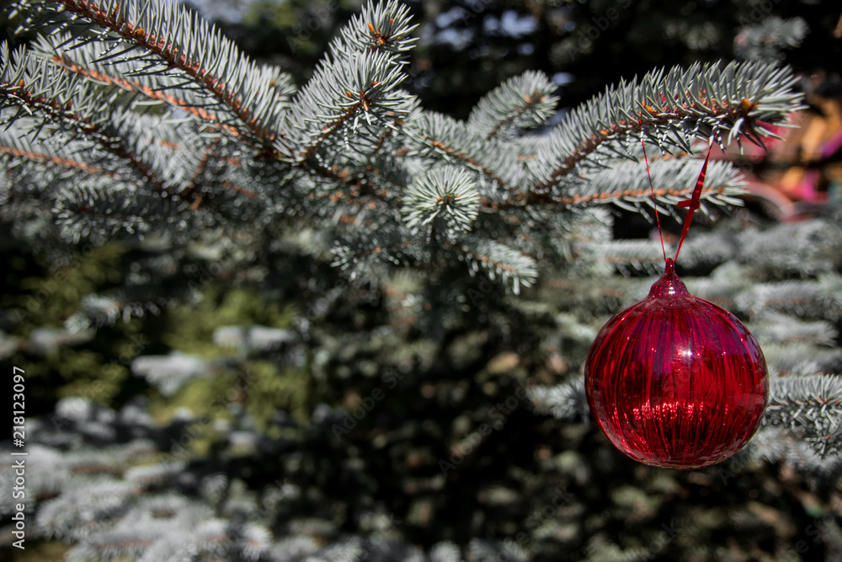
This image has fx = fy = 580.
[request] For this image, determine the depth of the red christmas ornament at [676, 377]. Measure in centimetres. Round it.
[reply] 25
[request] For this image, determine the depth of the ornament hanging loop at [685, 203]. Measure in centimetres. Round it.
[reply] 25
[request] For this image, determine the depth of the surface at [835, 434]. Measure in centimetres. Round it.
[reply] 28
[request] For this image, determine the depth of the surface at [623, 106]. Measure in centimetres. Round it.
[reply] 24
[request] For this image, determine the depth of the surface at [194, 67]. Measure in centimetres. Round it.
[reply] 24
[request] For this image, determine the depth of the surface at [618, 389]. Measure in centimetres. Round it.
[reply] 26
